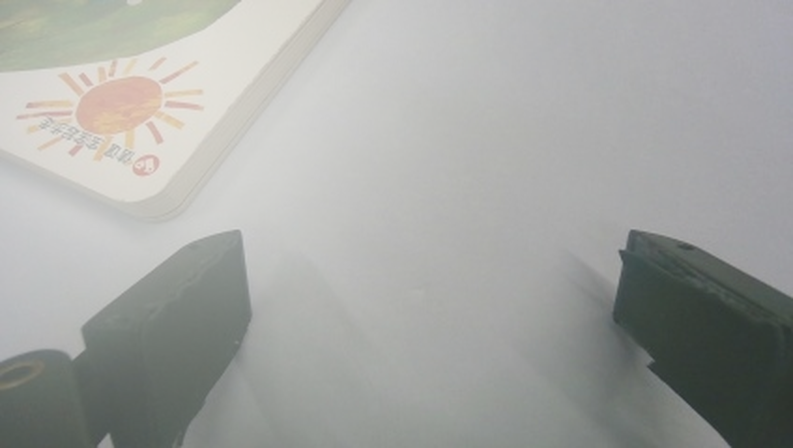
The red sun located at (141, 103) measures 0.9 inches across.
